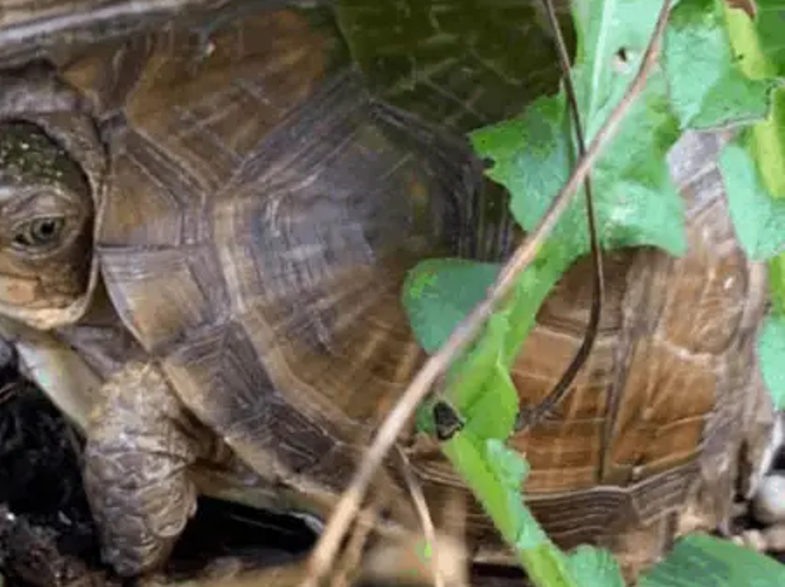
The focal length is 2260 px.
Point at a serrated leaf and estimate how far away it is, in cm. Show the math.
Pixel: (614, 175)
Opposite edges: (473, 144), (681, 199)
Size in the image = √((681 - 473)² + (199 - 144)²) = 215 px
Physical size ≈ 3.1 cm
Depth = focal length × physical size / size in the image = 2260 × 3.1 / 215 = 32.6 cm
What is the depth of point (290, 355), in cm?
36.9
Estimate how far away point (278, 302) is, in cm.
36.8
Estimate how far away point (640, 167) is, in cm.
32.5
